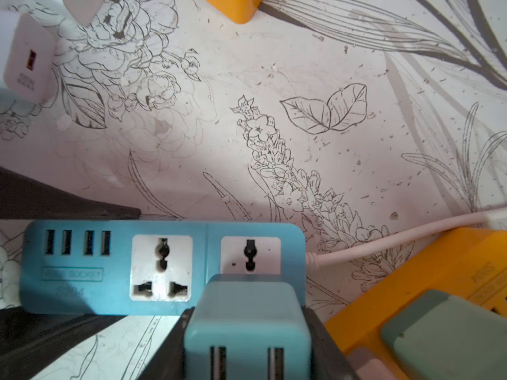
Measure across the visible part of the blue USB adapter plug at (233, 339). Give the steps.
Actual size ≈ 3.9 cm
Endpoints: (184, 339), (311, 340)
Apparent size = √((311 - 184)² + (340 - 339)²) = 127 px
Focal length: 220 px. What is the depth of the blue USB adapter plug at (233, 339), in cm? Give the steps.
Depth = focal length · actual size / apparent size = 220 · 3.9 / 127 = 6.8 cm
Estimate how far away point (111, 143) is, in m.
0.164
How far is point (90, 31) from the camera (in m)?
0.173
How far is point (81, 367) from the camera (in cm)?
14.9
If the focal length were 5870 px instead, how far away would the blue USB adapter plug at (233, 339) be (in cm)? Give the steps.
Depth = focal length · actual size / apparent size = 5870 · 3.9 / 127 = 180.3 cm
